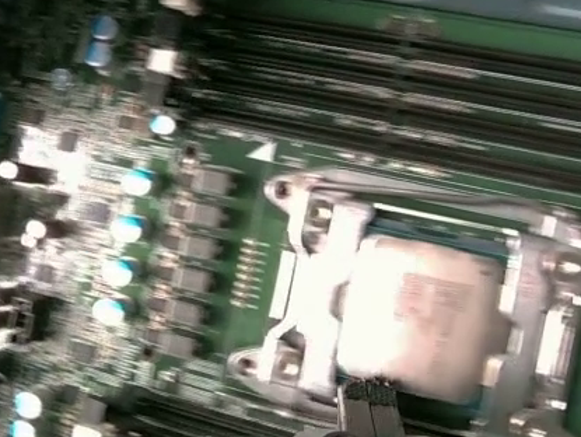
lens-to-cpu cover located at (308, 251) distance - 16.7 cm
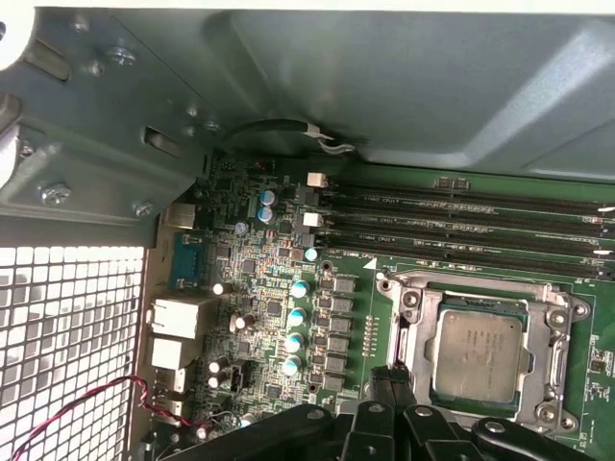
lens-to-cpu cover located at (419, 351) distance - 18.9 cm
